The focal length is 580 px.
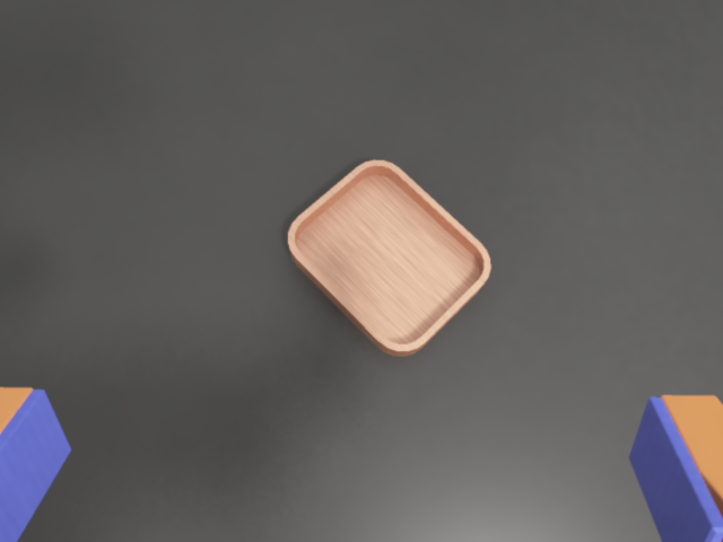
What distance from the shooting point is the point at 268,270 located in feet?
0.990

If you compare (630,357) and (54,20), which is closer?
(630,357)

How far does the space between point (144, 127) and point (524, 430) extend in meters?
0.258

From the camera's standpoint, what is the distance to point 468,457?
0.275m

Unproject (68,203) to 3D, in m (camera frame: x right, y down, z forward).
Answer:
(-0.152, -0.035, 0.310)

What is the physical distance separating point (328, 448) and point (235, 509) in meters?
0.048

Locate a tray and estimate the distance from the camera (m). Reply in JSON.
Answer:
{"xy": [389, 256], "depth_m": 0.303}

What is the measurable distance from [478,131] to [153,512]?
256 millimetres

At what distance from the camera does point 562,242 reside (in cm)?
31.2

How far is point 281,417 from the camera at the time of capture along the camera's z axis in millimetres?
278

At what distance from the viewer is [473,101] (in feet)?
1.111

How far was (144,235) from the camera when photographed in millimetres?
306

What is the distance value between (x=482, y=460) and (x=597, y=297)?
105mm

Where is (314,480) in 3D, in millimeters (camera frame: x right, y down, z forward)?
(-21, 97, 270)

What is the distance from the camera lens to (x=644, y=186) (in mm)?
324

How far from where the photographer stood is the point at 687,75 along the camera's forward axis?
35.0 centimetres
